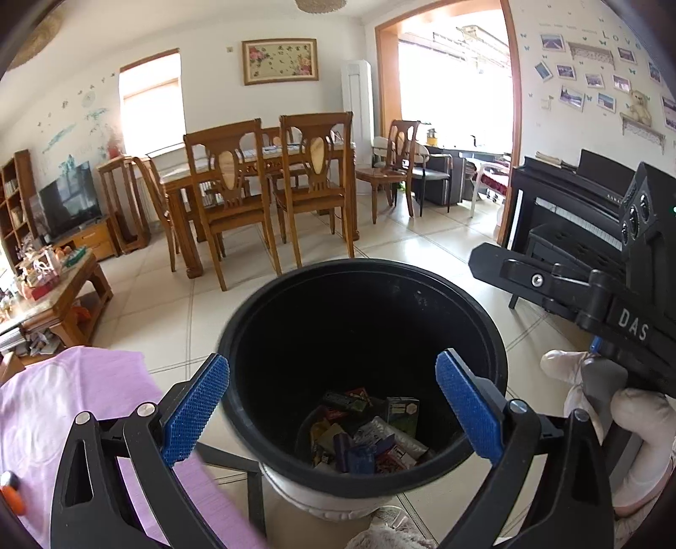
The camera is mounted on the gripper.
estimated depth of the black trash bin seen at 254,338 (centimetres): 27
measured depth of the spot at 377,161 (centimetres): 302
nearest pick (the spot at 220,377, the tiled floor seen at 169,304): spot at 220,377
